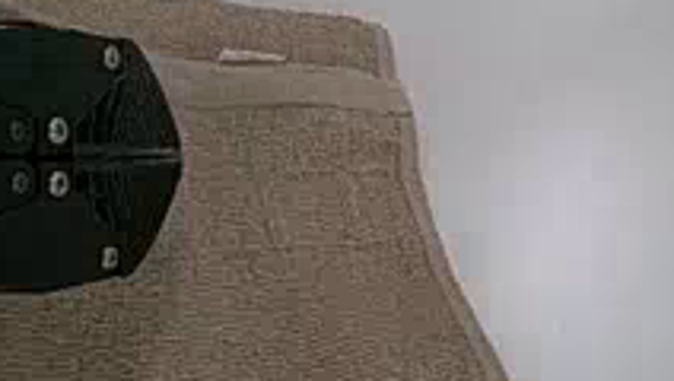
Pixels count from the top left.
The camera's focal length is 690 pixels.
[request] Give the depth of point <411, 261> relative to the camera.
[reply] 11.2 in
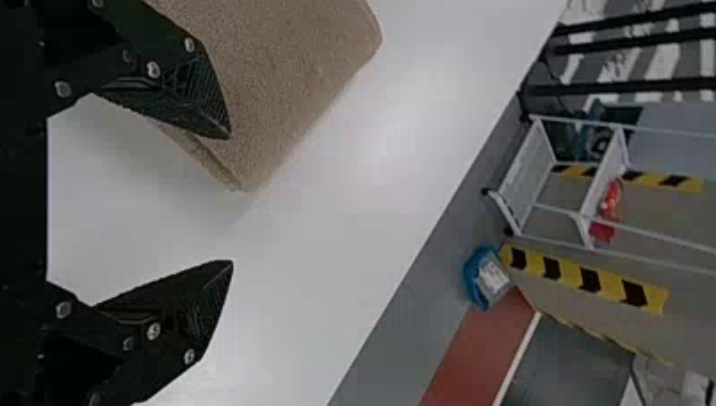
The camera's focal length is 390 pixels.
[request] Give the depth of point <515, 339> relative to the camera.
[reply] 101.6 in
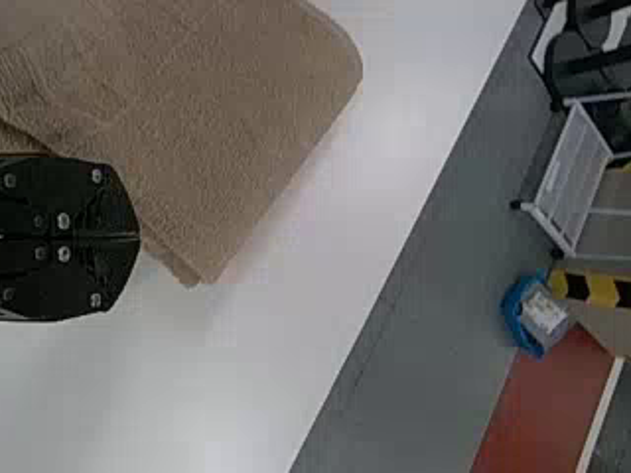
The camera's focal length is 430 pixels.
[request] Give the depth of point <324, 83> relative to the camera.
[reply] 11.6 in
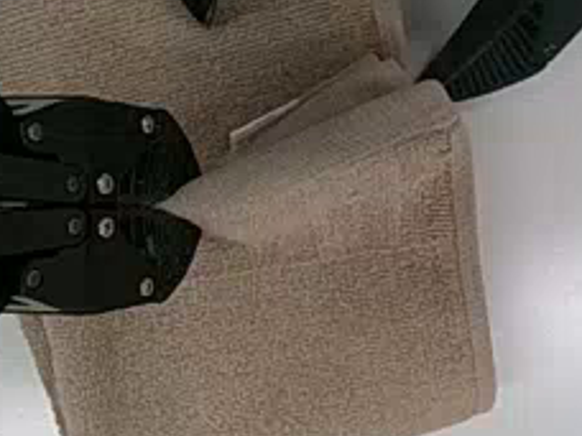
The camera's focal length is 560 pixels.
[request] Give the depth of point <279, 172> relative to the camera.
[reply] 8.1 in
